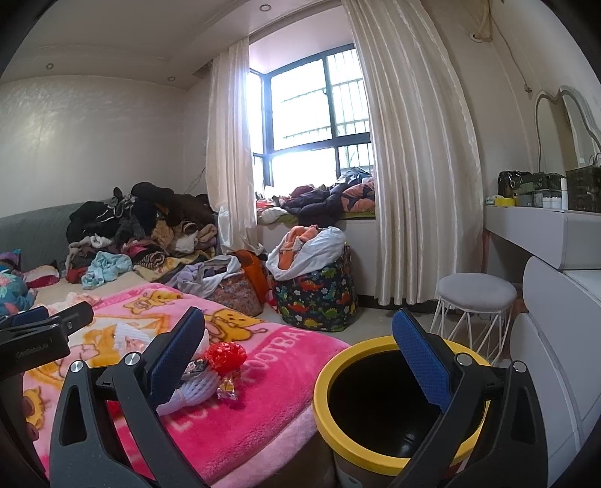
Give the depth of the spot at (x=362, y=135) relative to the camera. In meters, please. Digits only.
2.09

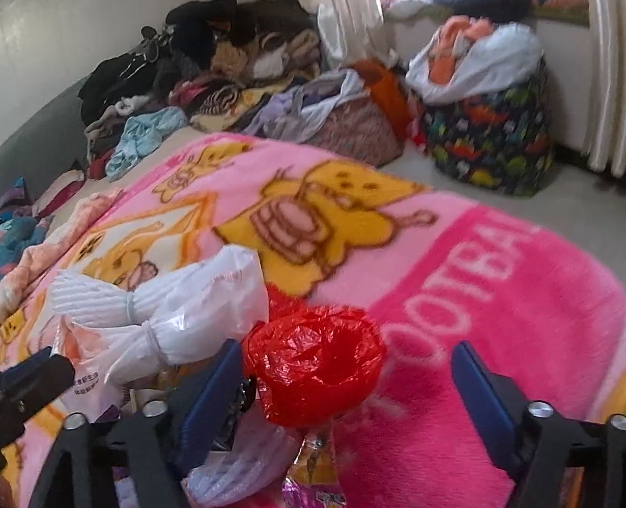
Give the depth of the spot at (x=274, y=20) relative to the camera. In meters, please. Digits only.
1.34

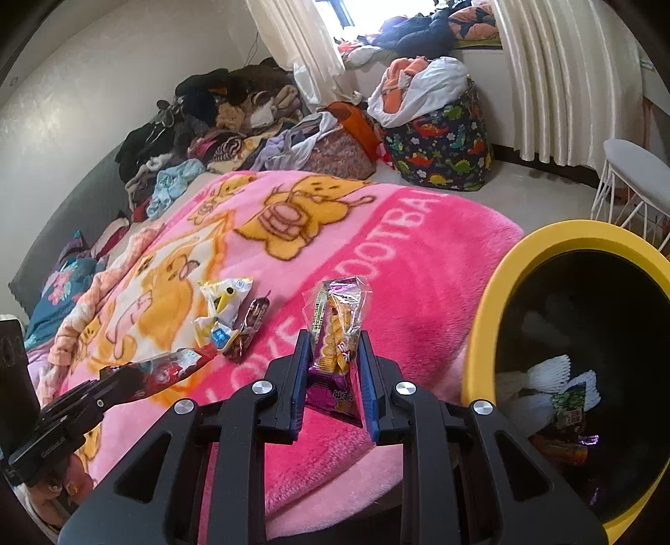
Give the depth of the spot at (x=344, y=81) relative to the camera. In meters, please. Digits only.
1.35

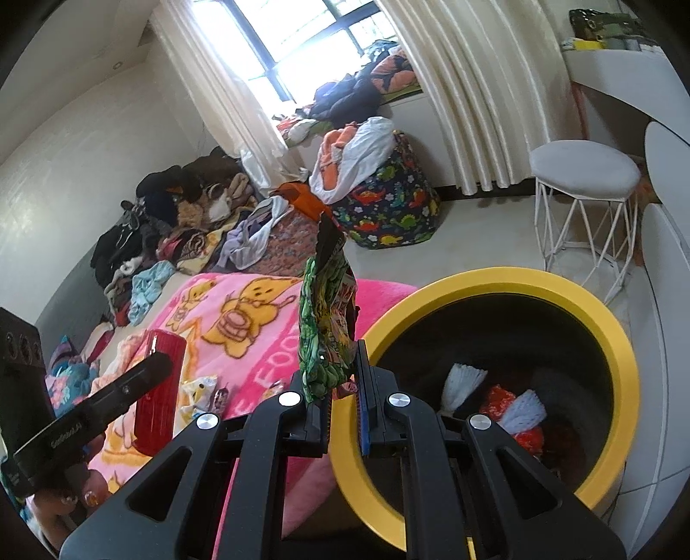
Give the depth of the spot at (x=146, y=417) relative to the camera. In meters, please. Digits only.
0.12

